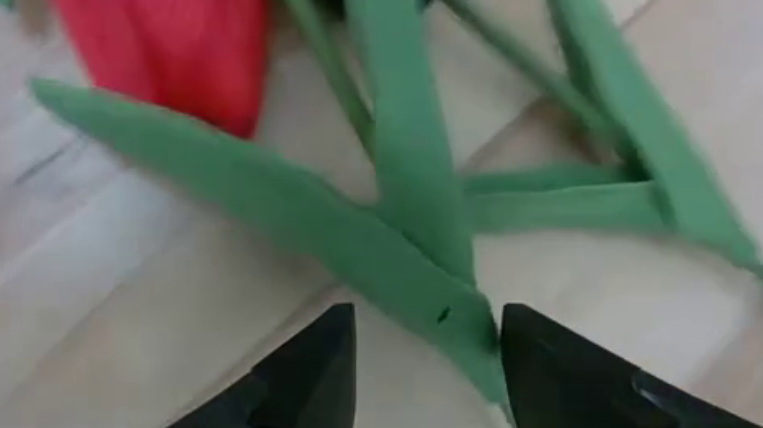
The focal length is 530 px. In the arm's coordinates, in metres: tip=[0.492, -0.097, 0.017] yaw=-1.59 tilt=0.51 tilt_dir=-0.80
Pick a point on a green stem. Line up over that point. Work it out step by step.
Green stem: at (466, 324)
Going straight down, the gripper lands at: (429, 330)
Gap right in the image ≈ 0.006 m
Gap up in the image ≈ 0.002 m
Image right, in the arm's axes = (cos(yaw), sin(yaw)) = (cos(-1.59), sin(-1.59)) = (-0.019, -1.000)
Image up, in the arm's axes = (-sin(yaw), cos(yaw)) = (1.000, -0.019)
Move = gap right * image right + gap up * image up = 0.006 * (-0.019, -1.000) + 0.002 * (1.000, -0.019) = (0.002, -0.006) m
New position = tip + move = (0.492, -0.097) + (0.002, -0.006) = (0.494, -0.103) m
Length of the move = sqrt(0.002^2 + (-0.006)^2) = 0.006 m
Lined up already (within 0.02 m)? 0.006 < 0.02, so yes
